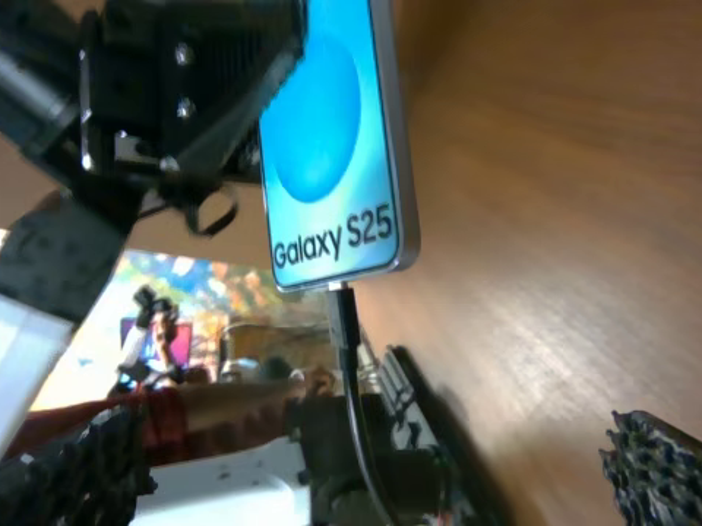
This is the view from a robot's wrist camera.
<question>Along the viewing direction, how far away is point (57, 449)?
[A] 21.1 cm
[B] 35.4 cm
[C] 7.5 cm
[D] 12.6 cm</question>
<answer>[C] 7.5 cm</answer>
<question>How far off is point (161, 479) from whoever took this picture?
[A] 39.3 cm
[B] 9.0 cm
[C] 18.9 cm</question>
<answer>[A] 39.3 cm</answer>
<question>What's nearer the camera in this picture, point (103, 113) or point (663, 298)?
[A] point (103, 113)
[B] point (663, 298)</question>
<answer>[A] point (103, 113)</answer>
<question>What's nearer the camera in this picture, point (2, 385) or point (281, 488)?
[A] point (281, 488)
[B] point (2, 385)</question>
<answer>[B] point (2, 385)</answer>
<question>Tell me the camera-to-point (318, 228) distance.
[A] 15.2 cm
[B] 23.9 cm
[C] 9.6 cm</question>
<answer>[A] 15.2 cm</answer>
